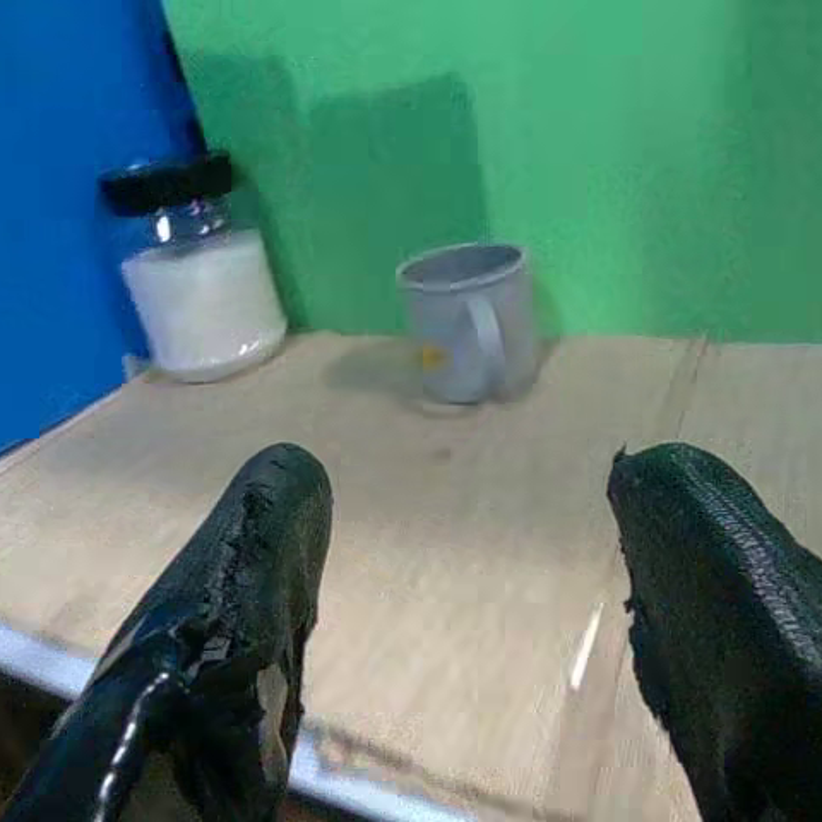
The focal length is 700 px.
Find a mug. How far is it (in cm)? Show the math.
Pixel: (470, 319)
Edges: (411, 335), (533, 309)
Apparent size = sqrt((533 - 411)^2 + (335 - 309)^2) = 125 px
Physical size ≈ 7.8 cm
Distance from the camera = focal length * physical size / apparent size = 700 * 7.8 / 125 = 43.7 cm
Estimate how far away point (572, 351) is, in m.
0.477
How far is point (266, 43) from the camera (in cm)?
50.2
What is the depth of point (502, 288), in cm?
40.8
